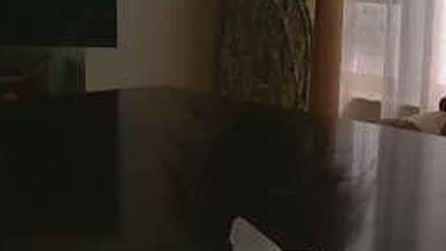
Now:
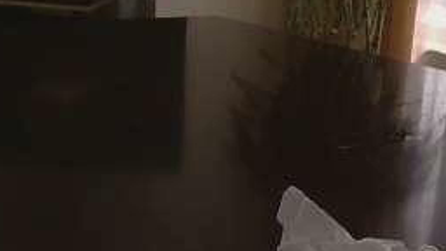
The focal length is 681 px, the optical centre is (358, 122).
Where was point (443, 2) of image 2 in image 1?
[366, 51]
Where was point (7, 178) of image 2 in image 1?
[23, 234]
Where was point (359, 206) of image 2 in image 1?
[300, 234]
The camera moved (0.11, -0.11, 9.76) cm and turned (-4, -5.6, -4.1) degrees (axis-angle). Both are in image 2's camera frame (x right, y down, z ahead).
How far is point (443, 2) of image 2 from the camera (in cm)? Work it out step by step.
Match in image 1: (366, 51)
Lens distortion: small
Without the rotation = (366, 51) rotated by (4, 5.6, 4.1) degrees = (440, 5)
Disparity in x = 440 - 443 = -3 px, too small to triangulate
Depth by eye: about 273.0 cm
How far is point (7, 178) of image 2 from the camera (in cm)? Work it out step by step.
Match in image 1: (23, 234)
Lens distortion: small
Without the rotation = (23, 234) rotated by (4, 5.6, 4.1) degrees = (99, 161)
Disparity in x = 99 - 7 = 92 px
Pixels from centre = 99 - 358 = -259 px
Depth = (focal length * move right - pixels from centre * move ahead) / disparity = (681 * 0.11 - (-259) * 9.76) / 92 = (74.91 - (-2527.84)) / 92 = 2602.75 / 92 = 28.3 cm
